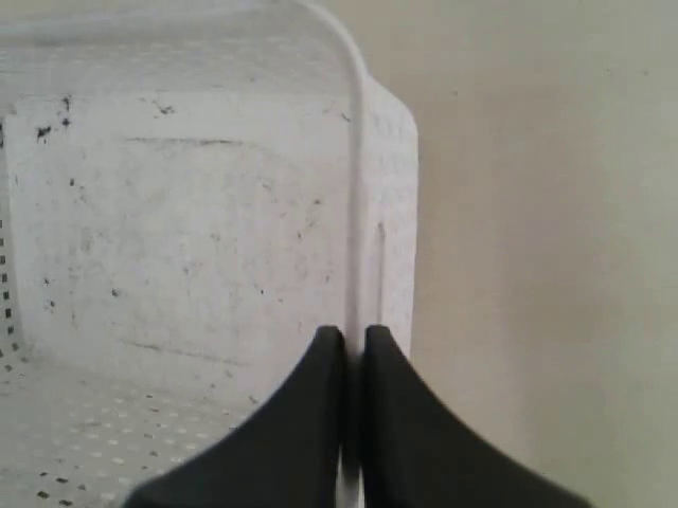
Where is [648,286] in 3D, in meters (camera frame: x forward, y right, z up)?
(0.279, 0.164, -0.028)

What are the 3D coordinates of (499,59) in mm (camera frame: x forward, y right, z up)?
(282, 86, 93)

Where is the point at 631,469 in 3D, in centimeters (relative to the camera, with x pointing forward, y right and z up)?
(27.4, 15.3, -12.3)

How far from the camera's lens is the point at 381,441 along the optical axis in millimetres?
72

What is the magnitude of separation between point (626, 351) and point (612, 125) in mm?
120

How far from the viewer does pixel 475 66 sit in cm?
28.1

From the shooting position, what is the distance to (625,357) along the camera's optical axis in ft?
0.908

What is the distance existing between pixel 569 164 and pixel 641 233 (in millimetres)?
53

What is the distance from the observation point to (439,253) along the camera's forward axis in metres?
0.277

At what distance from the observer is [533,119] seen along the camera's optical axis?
0.922ft

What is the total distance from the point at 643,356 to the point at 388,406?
25.1cm

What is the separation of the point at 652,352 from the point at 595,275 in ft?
0.163

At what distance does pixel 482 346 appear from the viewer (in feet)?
0.903

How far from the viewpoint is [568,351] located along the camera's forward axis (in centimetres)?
27.6

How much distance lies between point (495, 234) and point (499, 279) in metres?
0.024

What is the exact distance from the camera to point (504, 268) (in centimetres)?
27.7

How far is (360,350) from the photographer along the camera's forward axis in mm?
105

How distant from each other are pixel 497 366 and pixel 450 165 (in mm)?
109
